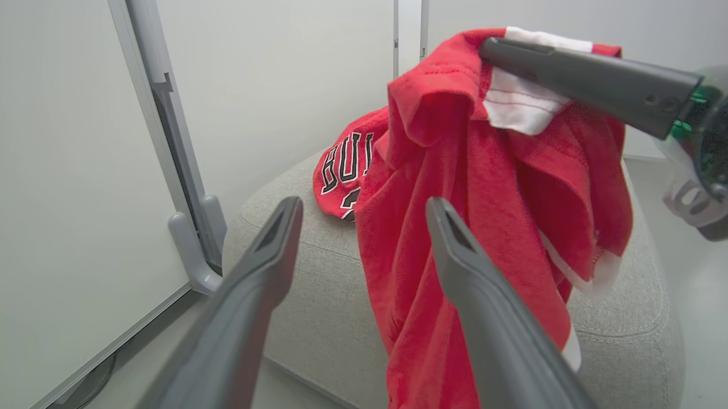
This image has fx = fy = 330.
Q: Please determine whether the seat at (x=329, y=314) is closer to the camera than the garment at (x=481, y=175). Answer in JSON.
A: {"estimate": false}
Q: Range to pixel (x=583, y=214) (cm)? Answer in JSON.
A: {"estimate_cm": 12.9}
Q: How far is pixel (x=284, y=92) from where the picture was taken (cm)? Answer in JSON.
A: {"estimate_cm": 85.5}
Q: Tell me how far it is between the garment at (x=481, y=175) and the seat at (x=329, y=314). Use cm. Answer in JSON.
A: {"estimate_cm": 29.9}
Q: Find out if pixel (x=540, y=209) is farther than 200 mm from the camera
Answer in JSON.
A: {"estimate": false}
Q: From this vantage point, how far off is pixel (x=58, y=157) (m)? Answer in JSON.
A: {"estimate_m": 0.469}
